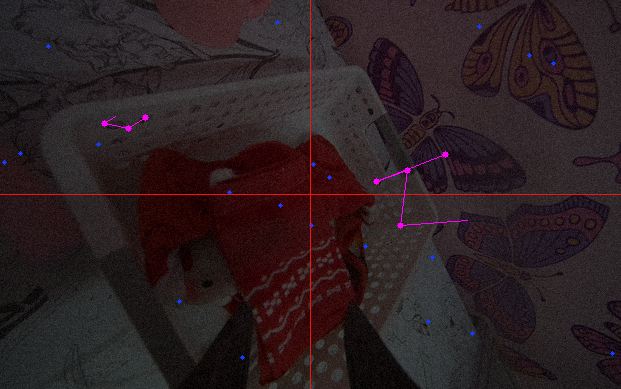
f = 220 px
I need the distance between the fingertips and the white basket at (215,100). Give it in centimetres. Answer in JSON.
{"result_cm": 13.7}
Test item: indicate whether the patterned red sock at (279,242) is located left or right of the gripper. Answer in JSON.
{"result": "left"}
